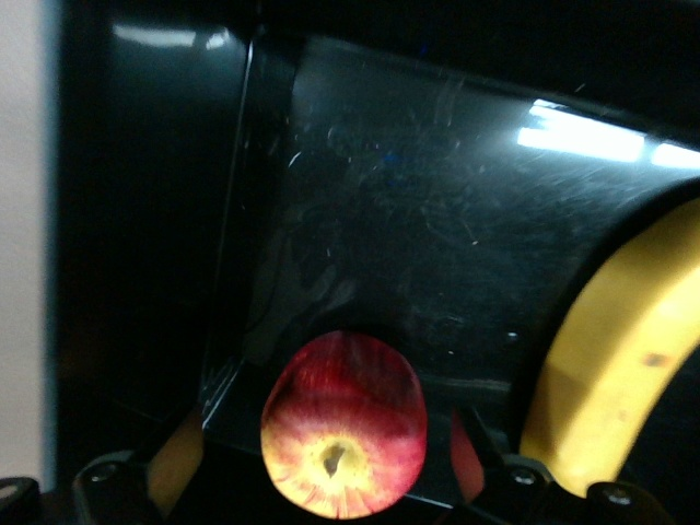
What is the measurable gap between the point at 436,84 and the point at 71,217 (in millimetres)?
144

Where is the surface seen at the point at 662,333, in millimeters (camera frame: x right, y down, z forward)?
(116, 25, 158)

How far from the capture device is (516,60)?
0.15 m

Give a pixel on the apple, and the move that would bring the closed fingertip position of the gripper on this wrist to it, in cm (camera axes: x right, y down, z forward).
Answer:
(341, 439), offset (0.6, 0.1, -0.8)

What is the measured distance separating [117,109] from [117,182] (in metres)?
0.02

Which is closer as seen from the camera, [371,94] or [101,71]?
[101,71]

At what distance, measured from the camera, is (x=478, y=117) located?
0.593 ft

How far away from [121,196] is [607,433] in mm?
202

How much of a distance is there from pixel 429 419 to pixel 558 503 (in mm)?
130

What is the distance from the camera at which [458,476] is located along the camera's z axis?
140mm

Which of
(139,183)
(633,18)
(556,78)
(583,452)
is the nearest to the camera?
(633,18)

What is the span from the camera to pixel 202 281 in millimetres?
202

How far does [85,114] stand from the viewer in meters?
0.11

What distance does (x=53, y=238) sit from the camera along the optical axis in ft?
0.36

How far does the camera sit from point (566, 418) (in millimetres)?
179

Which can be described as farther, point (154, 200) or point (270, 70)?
point (270, 70)

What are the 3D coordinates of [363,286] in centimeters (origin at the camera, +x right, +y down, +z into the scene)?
(0.5, 0.9, 20.9)

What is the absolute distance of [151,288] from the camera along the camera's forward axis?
0.16 metres
